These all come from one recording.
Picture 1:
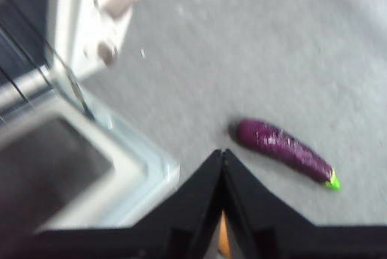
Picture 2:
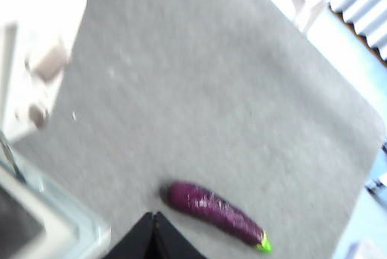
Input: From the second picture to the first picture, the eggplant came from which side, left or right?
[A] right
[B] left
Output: B
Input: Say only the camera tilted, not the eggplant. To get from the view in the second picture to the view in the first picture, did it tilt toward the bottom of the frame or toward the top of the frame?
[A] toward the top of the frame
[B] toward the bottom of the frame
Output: B
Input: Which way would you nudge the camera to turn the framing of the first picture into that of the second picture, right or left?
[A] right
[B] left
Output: A
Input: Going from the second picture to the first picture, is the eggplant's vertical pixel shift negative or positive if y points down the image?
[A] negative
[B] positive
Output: A
